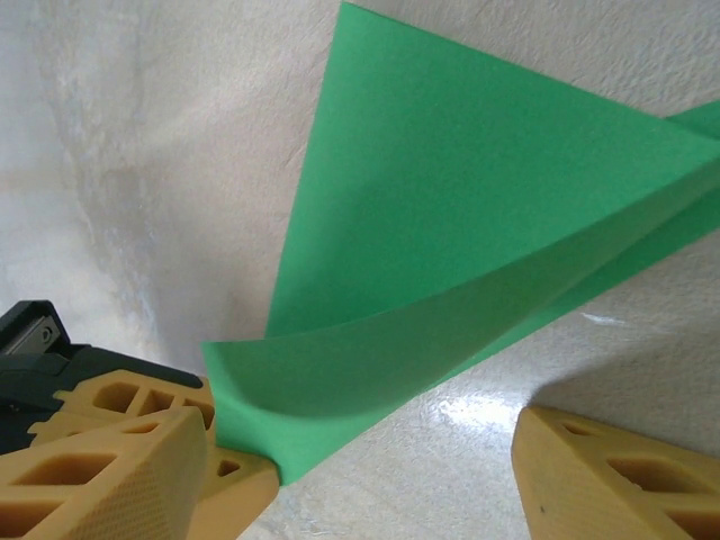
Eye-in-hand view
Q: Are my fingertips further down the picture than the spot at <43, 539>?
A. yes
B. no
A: B
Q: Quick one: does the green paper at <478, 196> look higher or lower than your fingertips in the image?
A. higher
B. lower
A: A
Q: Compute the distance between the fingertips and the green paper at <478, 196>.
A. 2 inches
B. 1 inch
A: A
